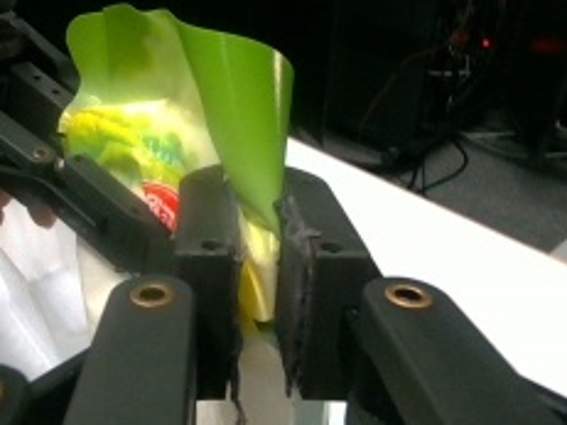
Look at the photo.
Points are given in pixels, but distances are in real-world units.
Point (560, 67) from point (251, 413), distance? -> 211.5 centimeters.
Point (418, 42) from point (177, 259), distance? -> 171.6 centimeters.
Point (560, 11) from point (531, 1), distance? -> 13.1 centimeters.
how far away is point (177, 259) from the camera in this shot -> 7.7 centimeters.
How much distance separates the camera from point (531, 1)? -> 198.3 centimeters.
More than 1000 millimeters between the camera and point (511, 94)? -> Yes.
